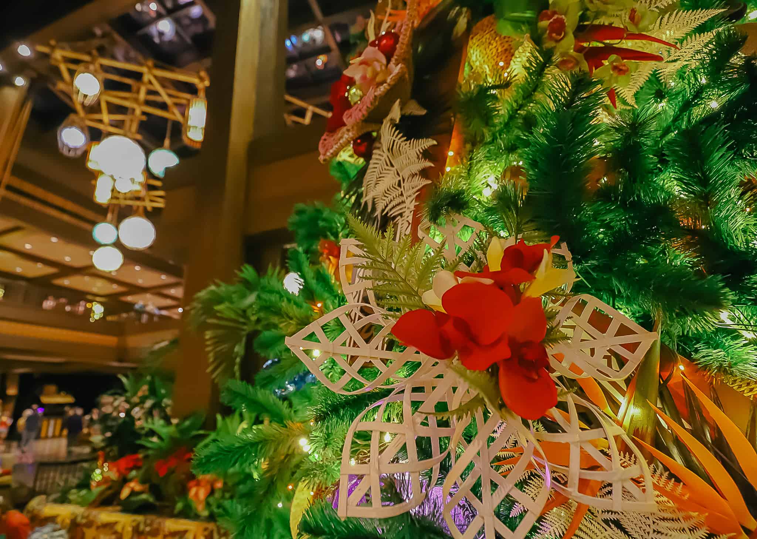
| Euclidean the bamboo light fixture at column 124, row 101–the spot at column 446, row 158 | 4.613m. |
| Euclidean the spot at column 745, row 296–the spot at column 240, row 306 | 0.942m. |
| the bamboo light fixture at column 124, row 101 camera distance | 4.551m. |
